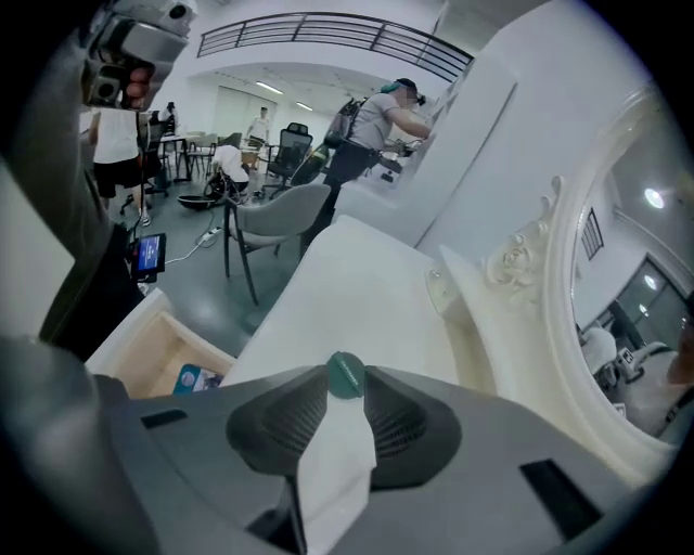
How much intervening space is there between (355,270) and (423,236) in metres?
0.88

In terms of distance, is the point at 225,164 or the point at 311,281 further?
the point at 225,164

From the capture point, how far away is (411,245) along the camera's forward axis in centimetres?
105.0

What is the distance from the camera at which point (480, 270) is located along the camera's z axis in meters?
0.36

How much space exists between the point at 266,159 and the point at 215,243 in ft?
6.75

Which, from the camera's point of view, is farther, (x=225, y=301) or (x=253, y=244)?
(x=225, y=301)

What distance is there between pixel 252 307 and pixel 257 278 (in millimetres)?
266

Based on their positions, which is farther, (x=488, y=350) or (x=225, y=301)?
(x=225, y=301)

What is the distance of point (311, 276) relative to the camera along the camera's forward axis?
0.27 m

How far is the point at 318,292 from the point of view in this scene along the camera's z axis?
0.839 ft

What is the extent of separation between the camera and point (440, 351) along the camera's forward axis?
261 mm

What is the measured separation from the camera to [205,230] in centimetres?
124.2

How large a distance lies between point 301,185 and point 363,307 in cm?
55.0

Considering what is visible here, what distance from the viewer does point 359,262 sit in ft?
1.18

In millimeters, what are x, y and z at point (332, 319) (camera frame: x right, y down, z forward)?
(-16, 48, 231)

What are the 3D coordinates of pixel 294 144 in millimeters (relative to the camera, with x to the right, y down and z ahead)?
(-759, -2177, 2004)

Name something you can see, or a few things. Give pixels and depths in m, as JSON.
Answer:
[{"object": "disc", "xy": [348, 373], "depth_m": 0.170}]

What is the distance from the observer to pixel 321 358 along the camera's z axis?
0.18 m
